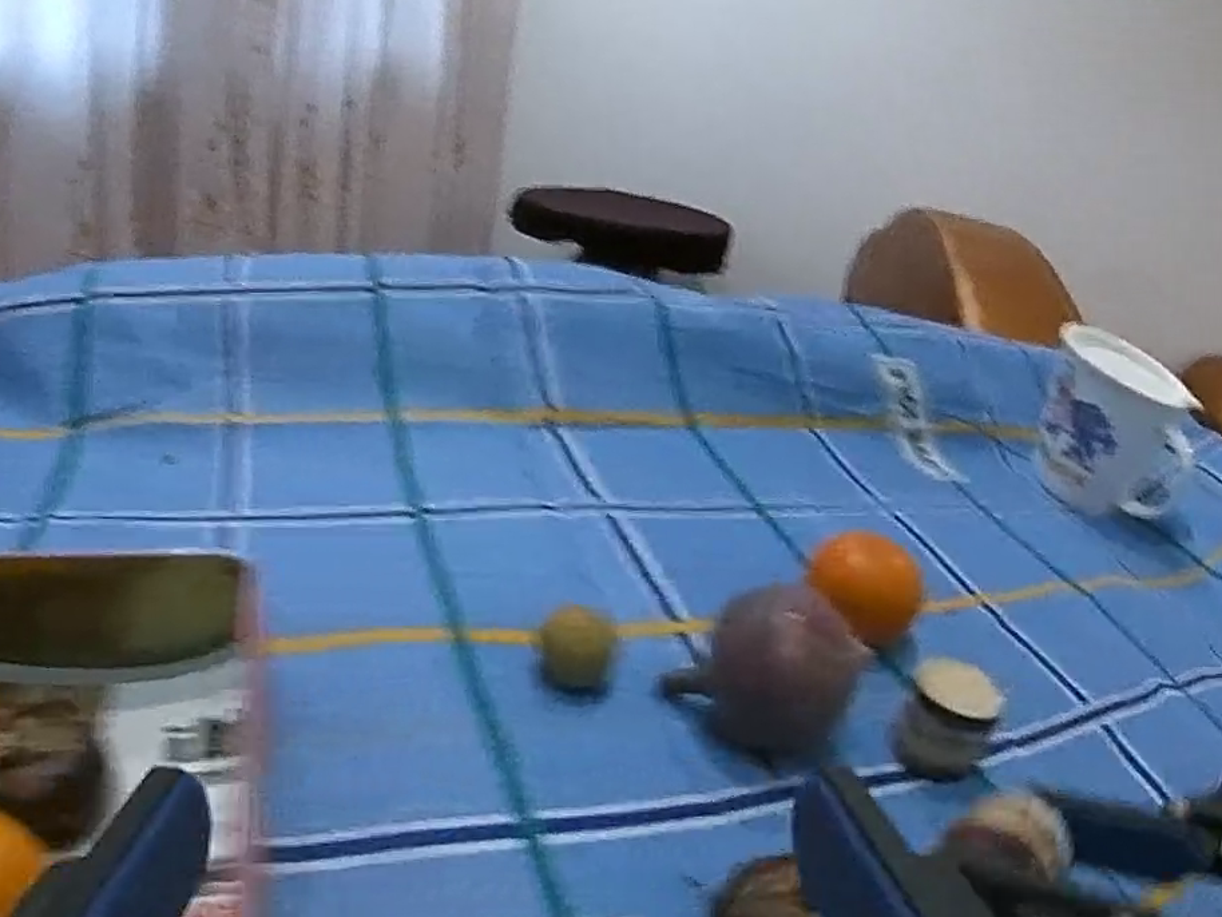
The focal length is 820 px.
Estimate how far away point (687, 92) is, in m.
2.173
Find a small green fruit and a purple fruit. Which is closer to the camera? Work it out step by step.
Small green fruit: at (575, 648), depth ≈ 24.7 cm
Purple fruit: at (782, 666), depth ≈ 21.5 cm
Comparison: 21.5 < 24.7
Closer: purple fruit
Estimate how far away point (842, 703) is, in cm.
22.3
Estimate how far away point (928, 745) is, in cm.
22.7
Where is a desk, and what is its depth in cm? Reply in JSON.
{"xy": [388, 499], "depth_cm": 33.5}
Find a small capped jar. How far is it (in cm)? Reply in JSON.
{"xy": [949, 713], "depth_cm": 21.9}
